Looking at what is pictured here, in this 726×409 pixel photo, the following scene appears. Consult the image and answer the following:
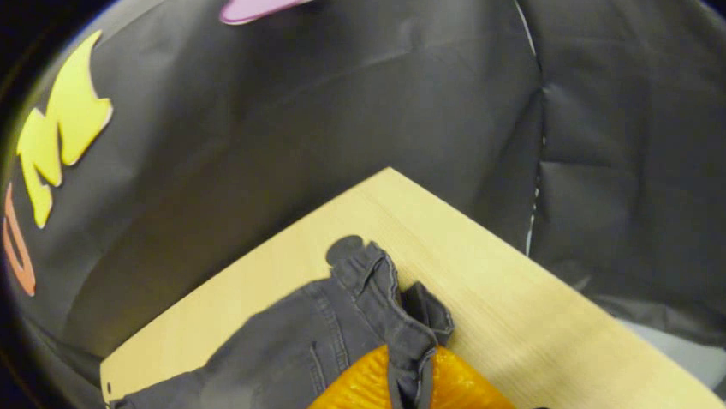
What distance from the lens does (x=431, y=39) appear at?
41.9 cm

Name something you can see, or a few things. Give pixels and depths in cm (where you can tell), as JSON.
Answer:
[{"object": "wooden table", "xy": [543, 345], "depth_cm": 13.8}, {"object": "waistband", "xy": [389, 309]}]

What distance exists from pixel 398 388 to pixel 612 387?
0.151m

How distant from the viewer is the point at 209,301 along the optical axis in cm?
39.0

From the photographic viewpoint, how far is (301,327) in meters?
0.248

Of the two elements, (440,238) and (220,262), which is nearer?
(440,238)

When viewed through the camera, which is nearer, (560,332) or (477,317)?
(560,332)

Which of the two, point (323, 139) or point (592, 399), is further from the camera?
point (323, 139)

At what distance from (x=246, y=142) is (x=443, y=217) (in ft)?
1.064

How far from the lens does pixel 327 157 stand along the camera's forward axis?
473 mm

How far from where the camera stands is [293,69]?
0.383 metres

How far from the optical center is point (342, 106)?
0.442m

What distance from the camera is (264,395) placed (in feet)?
0.610

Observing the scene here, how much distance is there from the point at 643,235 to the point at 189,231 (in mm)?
1039

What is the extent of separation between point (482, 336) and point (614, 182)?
24.28 inches

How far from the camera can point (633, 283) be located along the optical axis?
20.08 inches

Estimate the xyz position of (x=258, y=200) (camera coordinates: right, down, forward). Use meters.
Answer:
(-0.182, -0.012, 0.454)

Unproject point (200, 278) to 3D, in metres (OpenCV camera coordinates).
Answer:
(-0.330, 0.152, 0.465)
